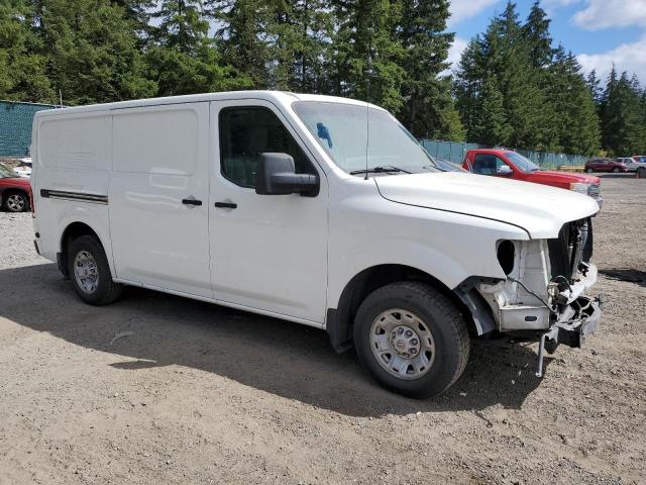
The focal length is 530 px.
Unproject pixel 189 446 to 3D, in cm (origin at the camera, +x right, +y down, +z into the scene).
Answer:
(-83, 125, 324)

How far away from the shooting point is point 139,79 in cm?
3147

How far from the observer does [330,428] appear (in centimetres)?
344

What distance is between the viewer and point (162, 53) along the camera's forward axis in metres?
32.0

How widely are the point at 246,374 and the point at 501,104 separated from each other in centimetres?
5662

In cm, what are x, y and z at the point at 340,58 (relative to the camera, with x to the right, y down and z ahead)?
(125, -1304, 3719)

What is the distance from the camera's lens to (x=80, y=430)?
11.2 ft

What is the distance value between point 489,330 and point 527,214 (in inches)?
31.4

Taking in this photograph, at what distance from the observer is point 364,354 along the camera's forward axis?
395 cm

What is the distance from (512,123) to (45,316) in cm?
6022

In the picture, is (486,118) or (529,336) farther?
(486,118)

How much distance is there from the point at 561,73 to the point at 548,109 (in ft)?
53.4

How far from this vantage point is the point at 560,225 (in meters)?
3.45

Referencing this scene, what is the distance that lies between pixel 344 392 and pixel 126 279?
2.88 m

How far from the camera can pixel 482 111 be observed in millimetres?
55625

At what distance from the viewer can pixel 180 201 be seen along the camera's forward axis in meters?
4.84

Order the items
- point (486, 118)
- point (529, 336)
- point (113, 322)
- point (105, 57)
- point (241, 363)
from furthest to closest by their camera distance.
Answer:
1. point (486, 118)
2. point (105, 57)
3. point (113, 322)
4. point (241, 363)
5. point (529, 336)

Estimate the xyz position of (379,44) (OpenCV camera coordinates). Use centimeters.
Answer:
(423, -1492, 3972)

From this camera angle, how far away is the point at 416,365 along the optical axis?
3756mm

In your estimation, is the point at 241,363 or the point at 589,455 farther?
the point at 241,363

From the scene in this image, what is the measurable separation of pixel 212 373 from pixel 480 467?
2.19 metres

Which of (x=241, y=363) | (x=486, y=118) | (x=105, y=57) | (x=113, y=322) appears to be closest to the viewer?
(x=241, y=363)

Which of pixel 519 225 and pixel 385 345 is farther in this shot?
pixel 385 345
